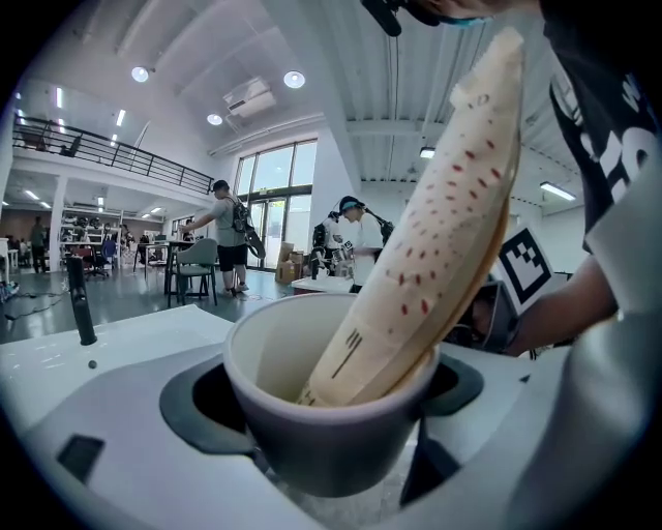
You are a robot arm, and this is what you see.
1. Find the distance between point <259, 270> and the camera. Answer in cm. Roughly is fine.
497 centimetres
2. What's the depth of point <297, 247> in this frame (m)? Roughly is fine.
4.52 metres
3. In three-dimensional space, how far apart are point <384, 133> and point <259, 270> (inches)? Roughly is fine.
195 inches
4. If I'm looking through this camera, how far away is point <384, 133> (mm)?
1636 millimetres
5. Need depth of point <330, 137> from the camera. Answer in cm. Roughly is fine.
371 centimetres
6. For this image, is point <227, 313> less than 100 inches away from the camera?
yes
